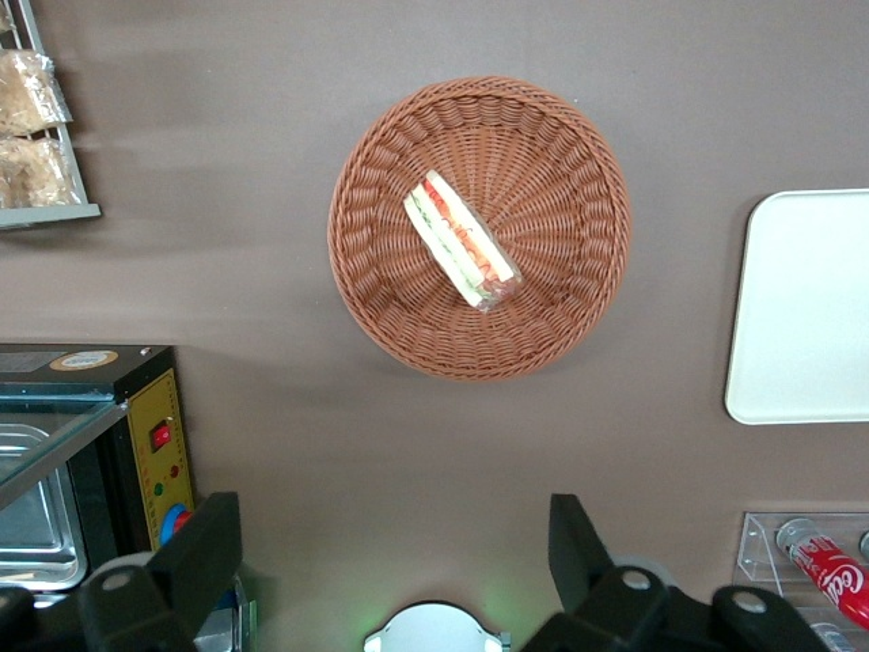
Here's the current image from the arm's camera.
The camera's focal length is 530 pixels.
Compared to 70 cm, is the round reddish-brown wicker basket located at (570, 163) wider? No.
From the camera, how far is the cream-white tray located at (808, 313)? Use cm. The z-distance from the camera to the cream-white tray located at (808, 313) is 58.4 cm.
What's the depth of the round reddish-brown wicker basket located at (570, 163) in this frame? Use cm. The estimated depth of the round reddish-brown wicker basket located at (570, 163) from the camera is 51.6 cm.
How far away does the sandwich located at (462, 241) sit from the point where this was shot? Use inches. The camera is separated from the sandwich located at (462, 241) by 18.6 in.
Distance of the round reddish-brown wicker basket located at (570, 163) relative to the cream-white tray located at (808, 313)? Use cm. Taking depth into account, the cream-white tray located at (808, 313) and the round reddish-brown wicker basket located at (570, 163) are 32.5 cm apart.
